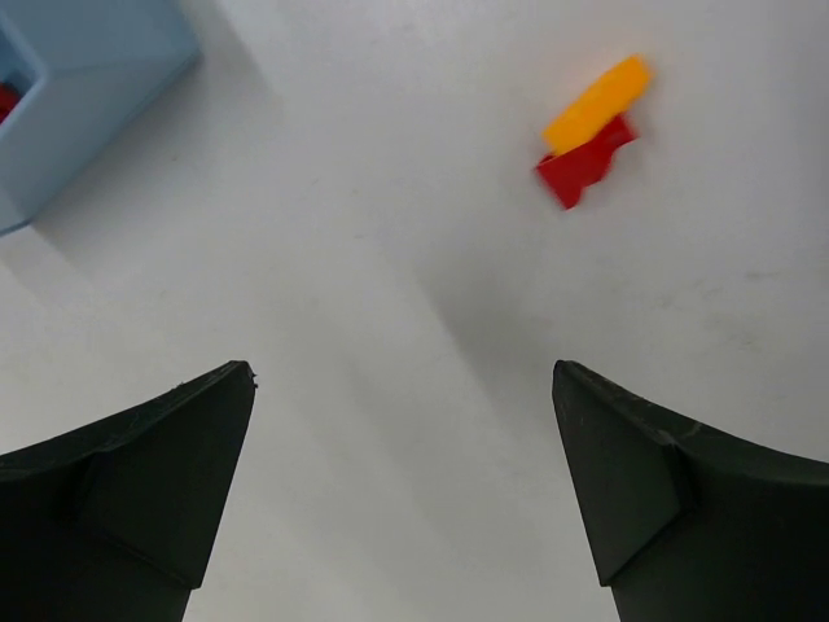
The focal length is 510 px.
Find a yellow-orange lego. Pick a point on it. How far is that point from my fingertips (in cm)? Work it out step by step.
Where the fingertips would meet: pixel (398, 373), depth ≈ 14.9 cm
Yellow-orange lego: pixel (623, 84), depth ≈ 15.2 cm
Ahead = object depth - fingertip depth = 15.2 - 14.9 = 0.3 cm
Right of the fingertips ≈ 6.8 cm
Down from the fingertips ≈ -8.7 cm
Distance = √(ahead² + right² + down²) = √(0.3² + 6.8² + (-8.7)²) = 11.0 cm
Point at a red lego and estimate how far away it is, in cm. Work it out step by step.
Position in the image: (567, 174)
Edges: (550, 189), (631, 128)
Apparent size = √((631 - 550)² + (189 - 128)²) = 101 px
Actual size ≈ 3.1 cm
Depth = focal length · actual size / apparent size = 510 · 3.1 / 101 = 15.7 cm
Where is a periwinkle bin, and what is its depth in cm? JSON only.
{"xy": [87, 64], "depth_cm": 14.9}
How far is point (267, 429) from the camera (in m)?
0.31
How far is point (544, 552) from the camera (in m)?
0.30
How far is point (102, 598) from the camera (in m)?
0.08
